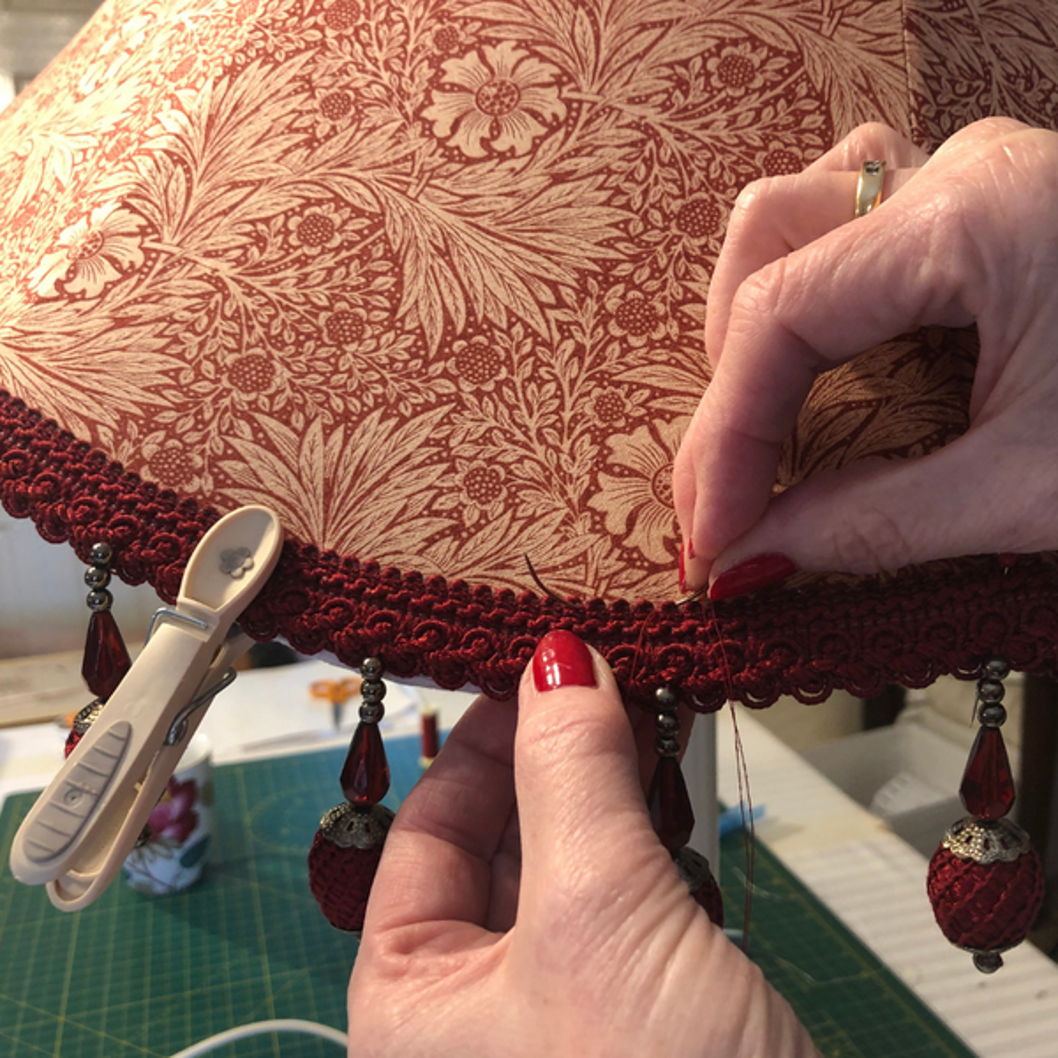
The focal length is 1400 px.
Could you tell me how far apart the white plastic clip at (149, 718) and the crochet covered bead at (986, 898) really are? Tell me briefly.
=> It comes to 6.4 inches.
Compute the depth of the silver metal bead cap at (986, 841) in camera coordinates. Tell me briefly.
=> Its depth is about 10.8 inches.
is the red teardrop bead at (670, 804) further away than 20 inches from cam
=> No.
